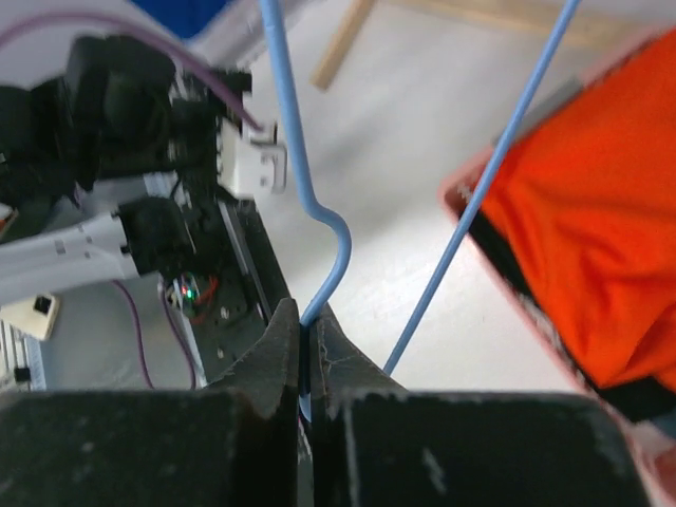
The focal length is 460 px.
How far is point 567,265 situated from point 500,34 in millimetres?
286

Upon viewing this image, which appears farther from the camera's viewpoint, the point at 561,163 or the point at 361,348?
the point at 361,348

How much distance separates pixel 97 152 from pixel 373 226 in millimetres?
294

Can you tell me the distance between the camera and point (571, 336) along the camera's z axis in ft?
1.106

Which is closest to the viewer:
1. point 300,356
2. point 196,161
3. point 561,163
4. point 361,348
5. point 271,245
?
point 300,356

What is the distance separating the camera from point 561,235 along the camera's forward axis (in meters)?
0.348

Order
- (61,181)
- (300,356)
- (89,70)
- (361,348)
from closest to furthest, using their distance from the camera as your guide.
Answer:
(300,356)
(89,70)
(61,181)
(361,348)

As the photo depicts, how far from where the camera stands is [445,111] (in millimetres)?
508

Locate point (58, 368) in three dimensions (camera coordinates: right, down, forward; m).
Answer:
(-0.476, 0.195, 0.743)

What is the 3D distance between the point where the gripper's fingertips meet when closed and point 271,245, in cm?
44.6

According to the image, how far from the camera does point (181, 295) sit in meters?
0.630

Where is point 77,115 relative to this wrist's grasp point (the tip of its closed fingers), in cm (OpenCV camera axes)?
(-17.8, -11.7, 16.9)

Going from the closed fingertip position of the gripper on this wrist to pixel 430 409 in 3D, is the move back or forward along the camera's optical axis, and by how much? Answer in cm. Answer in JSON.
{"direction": "back", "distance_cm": 11.5}

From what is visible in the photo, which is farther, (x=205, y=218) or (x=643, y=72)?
(x=205, y=218)

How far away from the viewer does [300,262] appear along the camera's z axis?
0.564 m

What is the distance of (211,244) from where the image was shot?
0.586 m

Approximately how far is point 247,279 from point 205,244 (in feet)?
0.232

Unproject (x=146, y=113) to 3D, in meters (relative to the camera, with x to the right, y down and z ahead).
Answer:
(-0.146, -0.106, 0.337)

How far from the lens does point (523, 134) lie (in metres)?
0.394

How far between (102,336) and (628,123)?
28.54 inches

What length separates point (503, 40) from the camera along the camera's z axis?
0.490 metres

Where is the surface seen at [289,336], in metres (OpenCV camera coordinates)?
(-0.011, 0.019, 0.105)

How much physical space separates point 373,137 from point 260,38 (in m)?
0.294

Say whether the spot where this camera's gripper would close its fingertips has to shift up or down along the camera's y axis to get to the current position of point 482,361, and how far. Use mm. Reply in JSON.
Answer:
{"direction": "down", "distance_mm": 88}

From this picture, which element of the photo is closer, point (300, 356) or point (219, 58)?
point (300, 356)

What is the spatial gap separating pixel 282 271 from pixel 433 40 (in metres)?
0.325

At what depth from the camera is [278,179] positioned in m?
0.399
